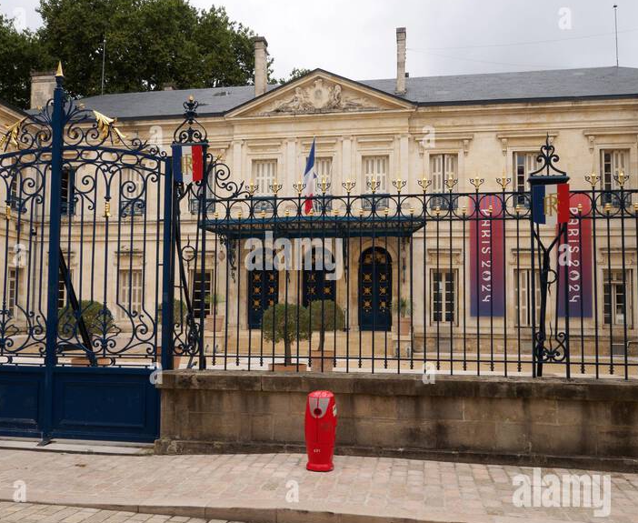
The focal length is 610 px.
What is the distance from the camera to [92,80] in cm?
3918

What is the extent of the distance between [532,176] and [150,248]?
18658 mm

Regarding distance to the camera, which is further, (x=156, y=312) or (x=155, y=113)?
(x=155, y=113)

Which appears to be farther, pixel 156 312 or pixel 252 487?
pixel 156 312

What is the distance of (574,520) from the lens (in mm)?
4878

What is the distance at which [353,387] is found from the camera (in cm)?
691

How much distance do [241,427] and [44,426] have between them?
8.00ft

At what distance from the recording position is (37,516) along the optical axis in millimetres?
4839

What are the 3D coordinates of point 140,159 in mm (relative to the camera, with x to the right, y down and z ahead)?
(-2186, -1231, 7474)

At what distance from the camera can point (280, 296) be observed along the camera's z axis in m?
22.2

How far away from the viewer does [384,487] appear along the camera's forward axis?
563 cm

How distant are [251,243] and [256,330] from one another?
3542 millimetres

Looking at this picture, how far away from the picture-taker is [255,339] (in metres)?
21.2

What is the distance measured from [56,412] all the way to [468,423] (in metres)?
4.87

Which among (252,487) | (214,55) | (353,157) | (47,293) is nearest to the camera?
(252,487)

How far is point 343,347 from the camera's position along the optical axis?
1862 cm

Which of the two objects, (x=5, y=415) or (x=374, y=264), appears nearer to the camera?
(x=374, y=264)

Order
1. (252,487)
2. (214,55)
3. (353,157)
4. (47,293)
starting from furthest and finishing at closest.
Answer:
(214,55), (353,157), (47,293), (252,487)

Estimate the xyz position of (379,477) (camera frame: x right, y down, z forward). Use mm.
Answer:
(599, 2156, 6022)

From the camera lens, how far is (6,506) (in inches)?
200

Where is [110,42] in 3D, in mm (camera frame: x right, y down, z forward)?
(-12638, -13162, 37355)

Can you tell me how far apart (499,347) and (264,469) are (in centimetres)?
1203

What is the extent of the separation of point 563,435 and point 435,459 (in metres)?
1.37
